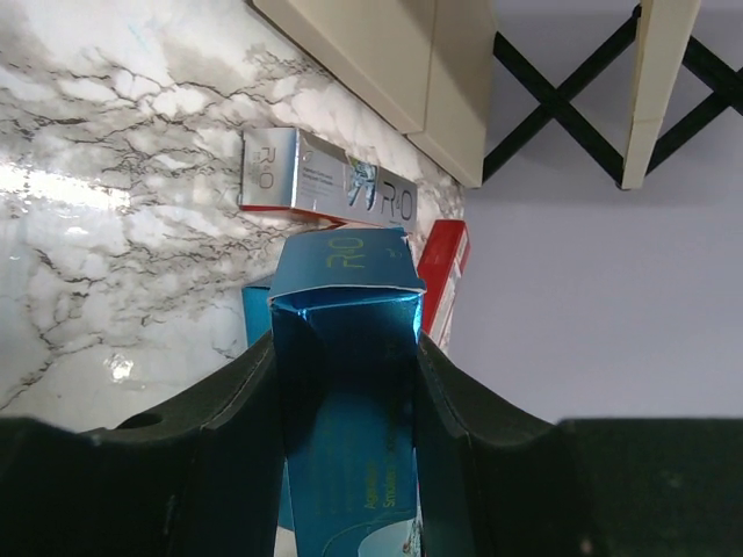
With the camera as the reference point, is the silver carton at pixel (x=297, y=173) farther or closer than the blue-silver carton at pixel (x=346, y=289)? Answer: farther
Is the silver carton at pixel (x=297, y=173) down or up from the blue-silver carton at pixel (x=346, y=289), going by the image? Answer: up
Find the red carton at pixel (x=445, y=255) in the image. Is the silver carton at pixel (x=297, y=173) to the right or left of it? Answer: left
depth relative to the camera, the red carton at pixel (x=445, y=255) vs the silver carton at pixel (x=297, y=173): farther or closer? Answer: farther
